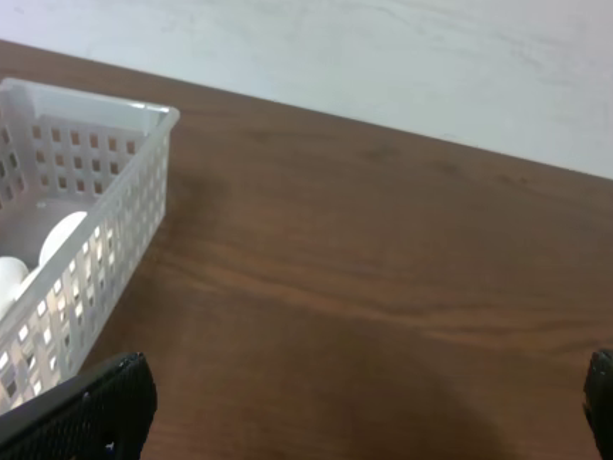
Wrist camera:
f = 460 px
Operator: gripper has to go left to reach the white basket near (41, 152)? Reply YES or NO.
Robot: YES
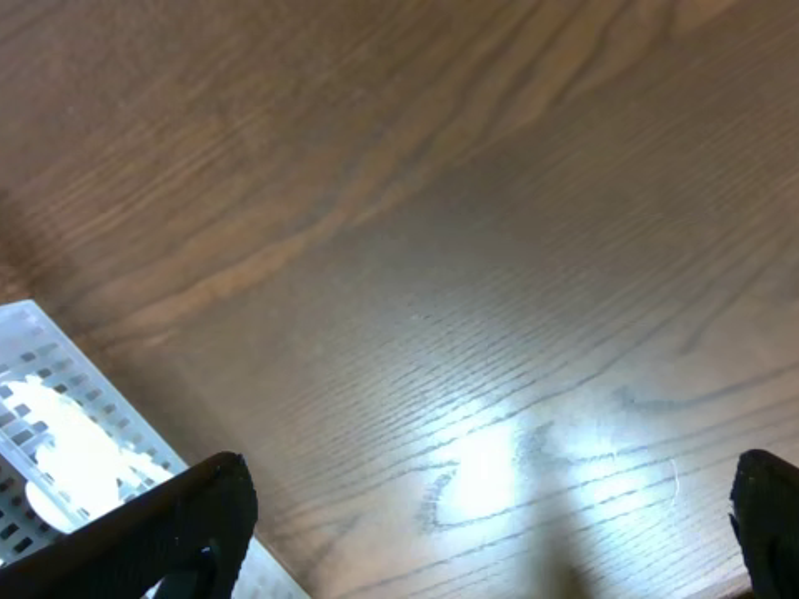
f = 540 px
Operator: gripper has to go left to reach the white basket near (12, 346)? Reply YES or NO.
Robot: YES
